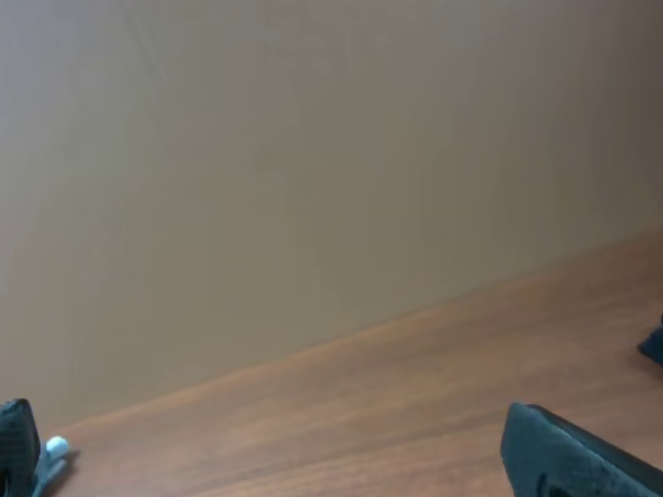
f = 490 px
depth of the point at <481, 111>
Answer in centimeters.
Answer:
54.0cm
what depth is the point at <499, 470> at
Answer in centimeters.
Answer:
36.4cm
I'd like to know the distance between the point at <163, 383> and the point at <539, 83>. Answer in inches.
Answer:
24.6in
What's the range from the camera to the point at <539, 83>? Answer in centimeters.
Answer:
52.7cm
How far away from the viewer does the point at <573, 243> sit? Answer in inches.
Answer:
23.1in
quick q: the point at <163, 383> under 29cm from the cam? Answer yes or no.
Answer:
no
